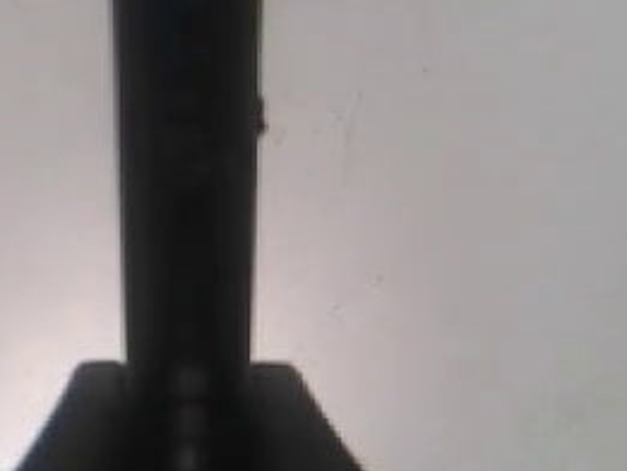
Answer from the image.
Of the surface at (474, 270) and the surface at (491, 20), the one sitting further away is the surface at (474, 270).
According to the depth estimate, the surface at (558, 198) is 16.7 centimetres from the camera.
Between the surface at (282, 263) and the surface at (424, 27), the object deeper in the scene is the surface at (282, 263).
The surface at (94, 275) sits 19.5 centimetres from the camera.
